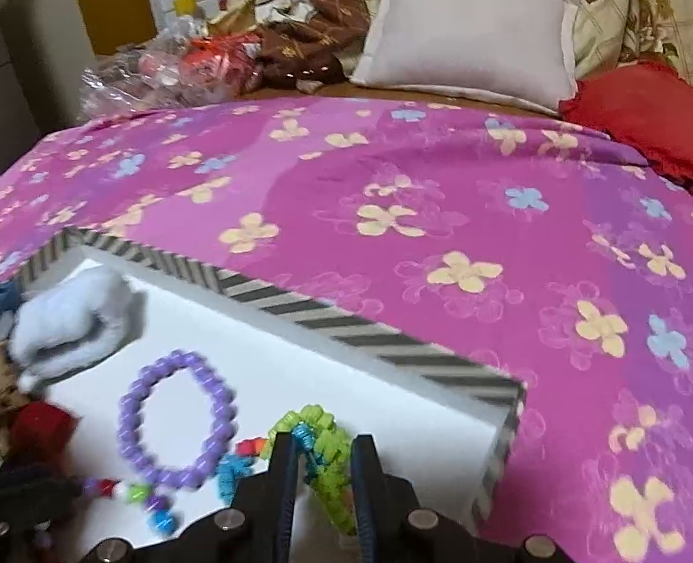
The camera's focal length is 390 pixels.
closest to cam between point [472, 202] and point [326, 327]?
point [326, 327]
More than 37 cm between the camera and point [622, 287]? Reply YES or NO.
NO
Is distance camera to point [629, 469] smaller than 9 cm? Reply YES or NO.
NO
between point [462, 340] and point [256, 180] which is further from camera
point [256, 180]
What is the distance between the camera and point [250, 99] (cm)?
69.2 cm
